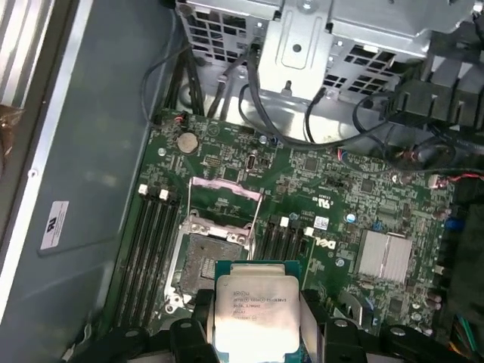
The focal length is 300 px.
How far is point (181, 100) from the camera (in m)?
0.318
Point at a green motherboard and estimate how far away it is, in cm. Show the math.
Pixel: (325, 213)
Edge pixels: (127, 218), (430, 286)
Apparent span = sqrt((430 - 127)^2 + (286 - 218)^2) = 311 px
True span: about 30.1 cm
Depth = focal length * true span / apparent span = 300 * 30.1 / 311 = 29.0 cm
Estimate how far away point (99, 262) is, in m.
0.263
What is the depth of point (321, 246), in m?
0.290
